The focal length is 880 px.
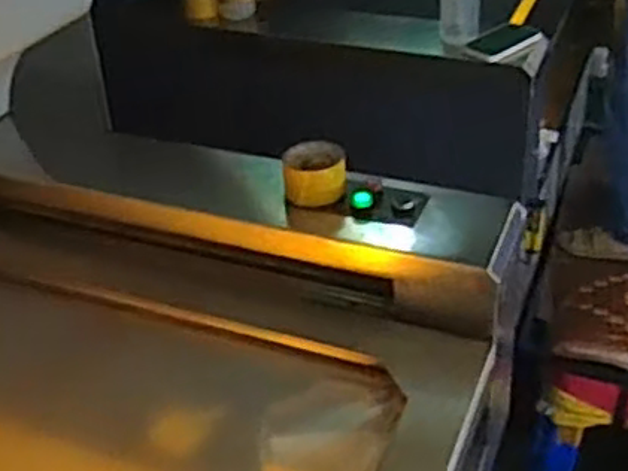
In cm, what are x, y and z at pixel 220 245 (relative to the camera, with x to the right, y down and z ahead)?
(-13.4, 1.2, 128.5)

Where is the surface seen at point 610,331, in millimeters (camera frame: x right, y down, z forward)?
(600, 191, 1778)

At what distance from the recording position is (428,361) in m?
1.07

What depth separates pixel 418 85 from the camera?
175.0 cm

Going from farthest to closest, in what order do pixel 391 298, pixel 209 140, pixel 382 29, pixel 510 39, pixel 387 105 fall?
pixel 382 29, pixel 209 140, pixel 387 105, pixel 510 39, pixel 391 298

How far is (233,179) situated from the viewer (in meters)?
2.06

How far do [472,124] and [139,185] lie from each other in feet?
2.73

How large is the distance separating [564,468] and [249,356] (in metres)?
0.92

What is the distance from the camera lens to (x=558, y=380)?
6.018ft

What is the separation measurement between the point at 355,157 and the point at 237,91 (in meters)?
0.31

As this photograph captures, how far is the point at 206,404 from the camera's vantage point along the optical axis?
129.8 centimetres

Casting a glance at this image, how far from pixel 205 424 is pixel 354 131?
0.78 m

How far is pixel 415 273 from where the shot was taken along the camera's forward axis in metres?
1.13

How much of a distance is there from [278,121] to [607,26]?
41.55 inches

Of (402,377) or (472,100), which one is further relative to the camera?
(472,100)

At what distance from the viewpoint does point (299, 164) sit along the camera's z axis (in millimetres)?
1257

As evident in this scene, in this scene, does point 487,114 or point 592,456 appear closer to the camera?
point 487,114

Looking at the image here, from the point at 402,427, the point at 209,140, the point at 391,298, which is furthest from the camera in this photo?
the point at 209,140

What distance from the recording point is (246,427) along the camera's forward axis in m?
1.27

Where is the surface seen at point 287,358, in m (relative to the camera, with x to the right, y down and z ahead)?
(-0.035, 0.166, 1.236)

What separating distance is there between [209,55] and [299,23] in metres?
1.02

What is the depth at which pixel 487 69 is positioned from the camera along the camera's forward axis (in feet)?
5.39

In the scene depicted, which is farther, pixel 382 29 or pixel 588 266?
pixel 382 29
